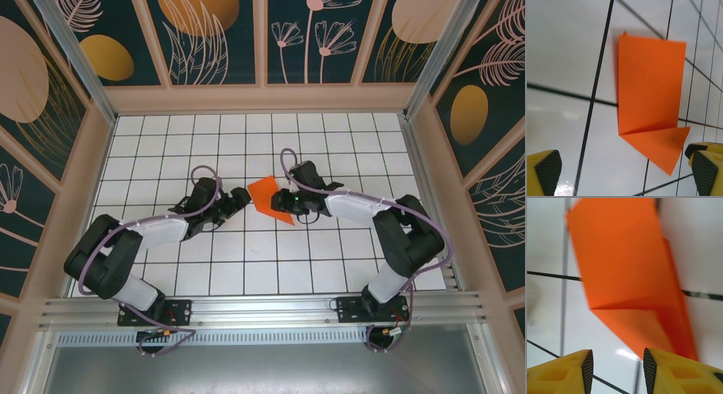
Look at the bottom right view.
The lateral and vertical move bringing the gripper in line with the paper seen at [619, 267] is 0.1 centimetres to the right and 3.5 centimetres up.
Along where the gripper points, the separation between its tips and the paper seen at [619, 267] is 6.4 centimetres.
